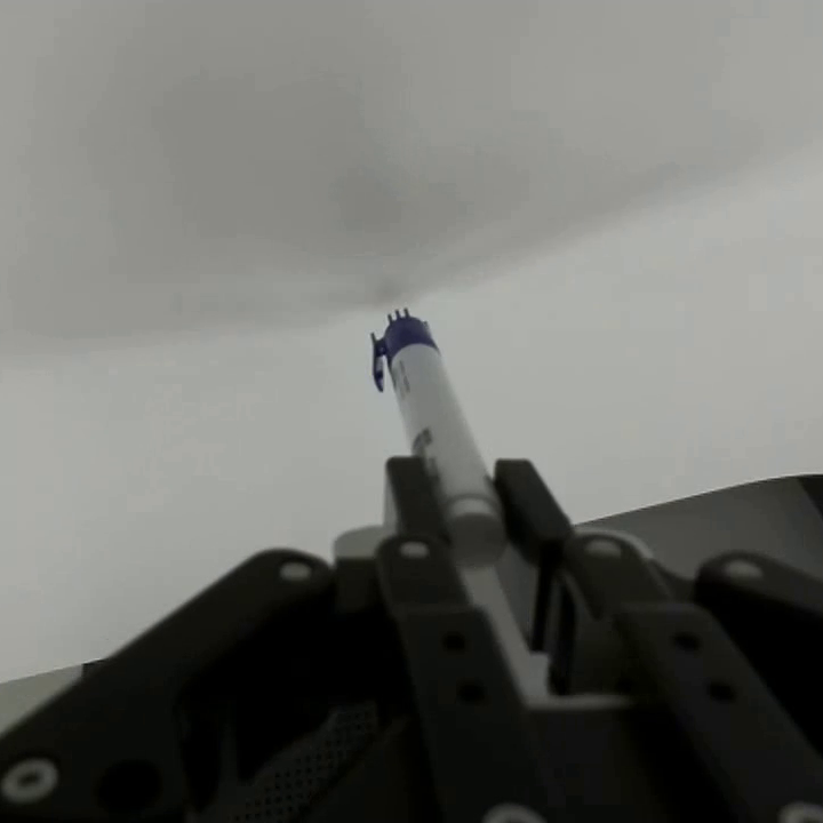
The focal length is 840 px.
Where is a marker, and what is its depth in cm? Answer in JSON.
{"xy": [433, 421], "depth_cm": 18.6}
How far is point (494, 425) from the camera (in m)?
0.37
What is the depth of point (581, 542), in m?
0.13
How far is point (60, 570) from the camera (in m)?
0.44
